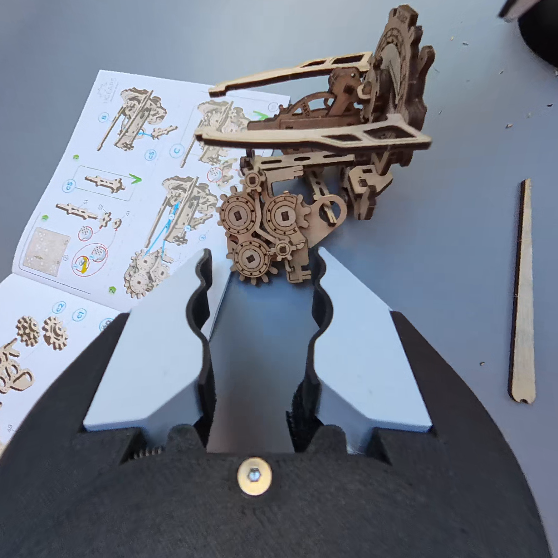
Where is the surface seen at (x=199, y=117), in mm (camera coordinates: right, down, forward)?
(-51, -103, 180)

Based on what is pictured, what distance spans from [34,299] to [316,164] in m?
0.183

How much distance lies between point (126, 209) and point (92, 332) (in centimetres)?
7.6

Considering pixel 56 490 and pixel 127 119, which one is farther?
pixel 127 119

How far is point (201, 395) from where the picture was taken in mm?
72

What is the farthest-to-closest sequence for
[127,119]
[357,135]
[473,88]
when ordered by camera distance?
[127,119] > [473,88] > [357,135]

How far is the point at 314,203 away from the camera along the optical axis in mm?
139

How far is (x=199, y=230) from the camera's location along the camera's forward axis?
6.48 inches

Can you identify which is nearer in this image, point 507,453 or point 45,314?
point 507,453

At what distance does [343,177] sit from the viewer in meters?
0.143

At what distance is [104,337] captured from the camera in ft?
0.266

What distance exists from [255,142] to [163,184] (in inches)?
3.91

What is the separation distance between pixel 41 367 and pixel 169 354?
0.133 metres

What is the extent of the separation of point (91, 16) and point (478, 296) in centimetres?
32.0

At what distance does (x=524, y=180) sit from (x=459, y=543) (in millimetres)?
166

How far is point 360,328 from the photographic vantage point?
0.288 feet

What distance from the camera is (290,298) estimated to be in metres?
0.154

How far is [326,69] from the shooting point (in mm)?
130

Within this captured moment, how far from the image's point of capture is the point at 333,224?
14.0cm

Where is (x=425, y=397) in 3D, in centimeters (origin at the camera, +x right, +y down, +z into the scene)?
(3.4, 2.7, 6.9)

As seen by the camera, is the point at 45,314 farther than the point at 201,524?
Yes

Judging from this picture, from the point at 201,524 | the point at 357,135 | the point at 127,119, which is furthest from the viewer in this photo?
the point at 127,119

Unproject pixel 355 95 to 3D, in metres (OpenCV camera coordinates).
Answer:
(0.033, -0.080, 0.126)
